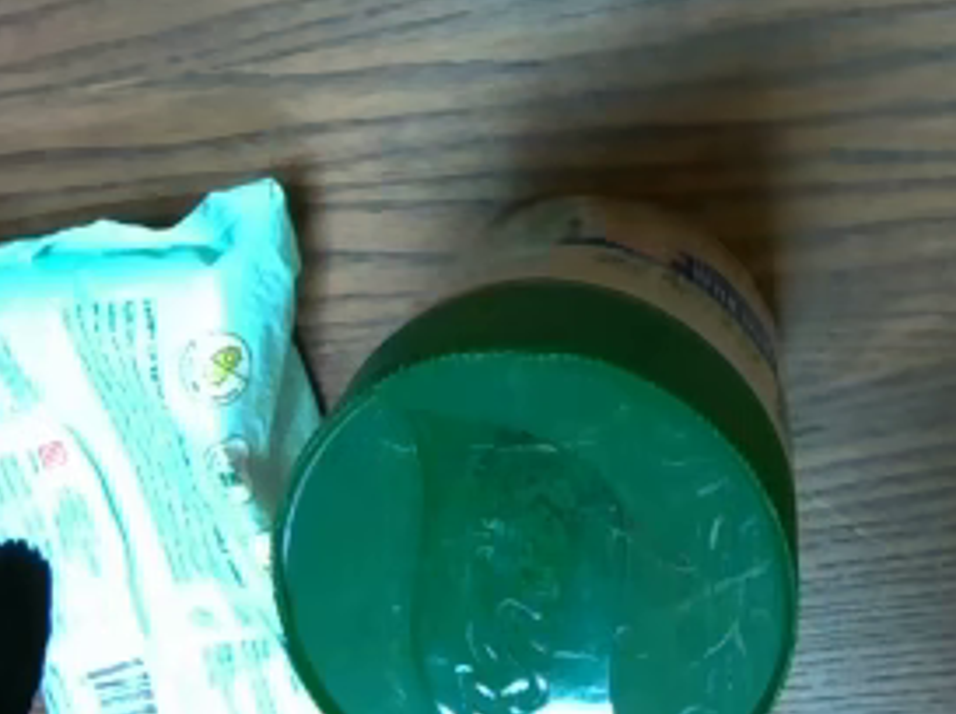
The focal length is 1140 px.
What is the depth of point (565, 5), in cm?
20.5
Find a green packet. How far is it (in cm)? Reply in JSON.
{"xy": [103, 334], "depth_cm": 19.8}
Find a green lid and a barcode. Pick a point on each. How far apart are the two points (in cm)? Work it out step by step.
Green lid: pixel (541, 586), depth ≈ 13.3 cm
Barcode: pixel (120, 684), depth ≈ 22.6 cm
Gap in the image plane ≈ 10.3 cm
Depth gap = 22.6 - 13.3 = 9.3 cm
Total distance = √(gap in the image plane² + depth gap²) = √(10.3² + 9.3²) = 13.9 cm
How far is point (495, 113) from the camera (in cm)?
21.1
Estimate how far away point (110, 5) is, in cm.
21.4
